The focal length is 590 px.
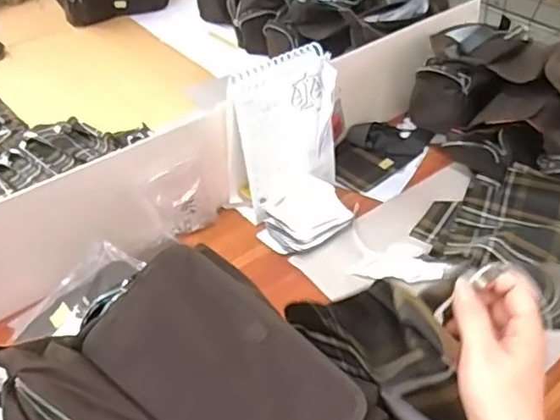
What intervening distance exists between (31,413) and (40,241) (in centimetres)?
33.0

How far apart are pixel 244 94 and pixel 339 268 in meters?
0.29

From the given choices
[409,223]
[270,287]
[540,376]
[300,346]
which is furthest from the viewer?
[409,223]

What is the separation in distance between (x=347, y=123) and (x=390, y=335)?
67.2 centimetres

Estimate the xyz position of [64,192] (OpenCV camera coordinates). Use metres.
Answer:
(-0.283, -0.023, 0.781)

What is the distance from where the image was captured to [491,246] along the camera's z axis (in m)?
0.81

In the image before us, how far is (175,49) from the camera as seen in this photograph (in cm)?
149.2

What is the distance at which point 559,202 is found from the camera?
36.80 inches

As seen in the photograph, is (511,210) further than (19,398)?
Yes

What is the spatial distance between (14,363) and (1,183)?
553 millimetres

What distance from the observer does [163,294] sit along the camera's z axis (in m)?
0.51

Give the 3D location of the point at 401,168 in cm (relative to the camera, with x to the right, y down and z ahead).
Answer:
(21.9, -7.4, 104.8)

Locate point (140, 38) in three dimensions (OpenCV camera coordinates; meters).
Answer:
(-0.360, -0.443, 1.518)

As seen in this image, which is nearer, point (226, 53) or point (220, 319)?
point (220, 319)

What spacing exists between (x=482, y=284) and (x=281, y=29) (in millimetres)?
974

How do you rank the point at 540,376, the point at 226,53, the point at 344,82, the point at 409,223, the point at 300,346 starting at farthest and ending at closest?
the point at 226,53 → the point at 344,82 → the point at 409,223 → the point at 300,346 → the point at 540,376

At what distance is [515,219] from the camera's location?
3.080ft

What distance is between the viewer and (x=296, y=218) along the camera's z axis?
929mm

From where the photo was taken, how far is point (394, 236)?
92.1 cm

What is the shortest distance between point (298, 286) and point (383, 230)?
177 mm

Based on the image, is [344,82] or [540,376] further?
[344,82]

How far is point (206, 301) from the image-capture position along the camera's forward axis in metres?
0.51

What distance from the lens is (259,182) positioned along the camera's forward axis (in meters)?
0.92
